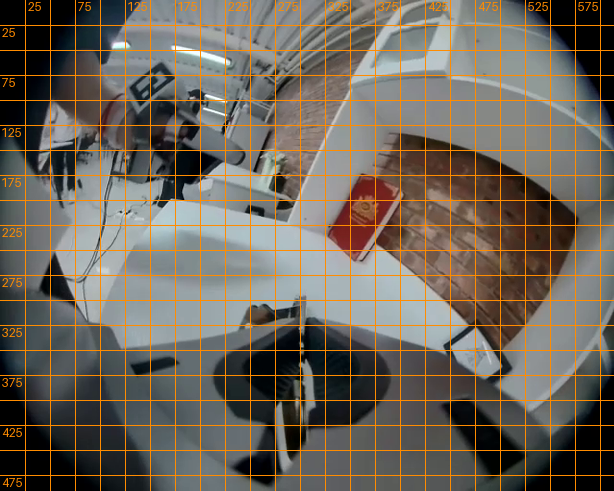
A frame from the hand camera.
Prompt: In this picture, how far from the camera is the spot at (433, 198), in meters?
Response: 0.391m.

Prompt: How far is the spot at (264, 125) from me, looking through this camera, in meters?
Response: 1.755m.

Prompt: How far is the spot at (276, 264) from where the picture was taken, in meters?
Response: 0.282m.

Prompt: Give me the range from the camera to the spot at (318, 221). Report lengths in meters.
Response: 0.558m.

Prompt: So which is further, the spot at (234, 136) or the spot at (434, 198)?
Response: The spot at (234, 136).

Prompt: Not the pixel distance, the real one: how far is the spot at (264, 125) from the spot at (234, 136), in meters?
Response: 0.480m.

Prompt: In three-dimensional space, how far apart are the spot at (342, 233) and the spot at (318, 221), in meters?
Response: 0.109m.

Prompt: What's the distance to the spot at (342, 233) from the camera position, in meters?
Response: 0.524m.

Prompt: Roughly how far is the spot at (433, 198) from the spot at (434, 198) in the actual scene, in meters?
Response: 0.003m.

